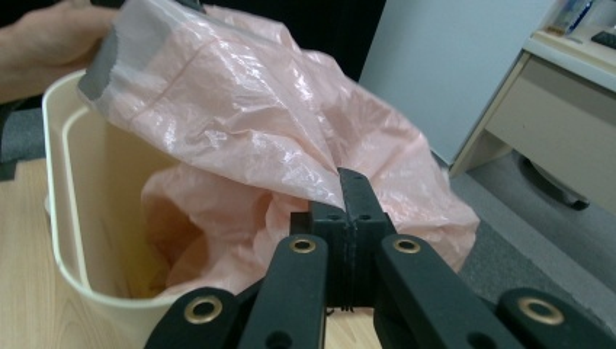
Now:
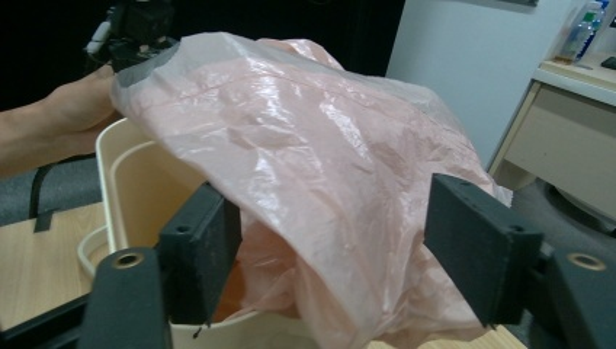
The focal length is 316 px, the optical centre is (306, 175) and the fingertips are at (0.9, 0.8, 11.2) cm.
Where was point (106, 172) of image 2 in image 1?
[55, 129]
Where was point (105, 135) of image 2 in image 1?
[54, 91]
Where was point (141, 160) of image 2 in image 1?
[99, 122]
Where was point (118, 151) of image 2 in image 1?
[73, 108]
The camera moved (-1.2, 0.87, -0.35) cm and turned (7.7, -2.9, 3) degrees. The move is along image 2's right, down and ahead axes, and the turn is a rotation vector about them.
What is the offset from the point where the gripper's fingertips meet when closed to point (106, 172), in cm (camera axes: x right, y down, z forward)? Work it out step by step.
In image 1: (55, 129)
Lens distortion: small
Corrected for the turn = (55, 129) rotated by (-7.7, 2.9, -3) degrees = (81, 185)
Shift in x = 81 - 106 = -25 px
Pixels from centre = 81 - 306 = -225 px
Depth = (focal length * move right - pixels from centre * move ahead) / shift = (316 * (-1.2) - (-225) * (-0.35)) / (-25) = (-379.2 - 78.75) / (-25) = -457.95 / (-25) = 18.3 cm
Right of the camera = (x - centre x) * depth / focal length = (106 - 306) * 18.3 / 316 = -11.6 cm
Down from the camera = (y - centre y) * depth / focal length = (172 - 175) * 18.3 / 316 = -0.2 cm
From the fingertips = (right, down, depth) - fingertips = (-11.6, -0.2, 18.3) - (0.9, 0.8, 11.2) = (-12.5, -1.0, 7.1) cm
Between the fingers? no
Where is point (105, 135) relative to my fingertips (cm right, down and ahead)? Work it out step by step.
In image 1: (54, 91)
Lens distortion: small
Corrected for the turn = (54, 91) rotated by (-7.7, 2.9, -3) degrees = (82, 149)
Shift in x = 82 - 105 = -23 px
Pixels from centre = 82 - 306 = -224 px
Depth = (focal length * move right - pixels from centre * move ahead) / shift = (316 * (-1.2) - (-224) * (-0.35)) / (-23) = (-379.2 - 78.4) / (-23) = -457.6 / (-23) = 19.9 cm
Right of the camera = (x - centre x) * depth / focal length = (105 - 306) * 19.9 / 316 = -12.7 cm
Down from the camera = (y - centre y) * depth / focal length = (135 - 175) * 19.9 / 316 = -2.5 cm
From the fingertips = (right, down, depth) - fingertips = (-12.7, -2.5, 19.9) - (0.9, 0.8, 11.2) = (-13.6, -3.3, 8.7) cm
Between the fingers? no
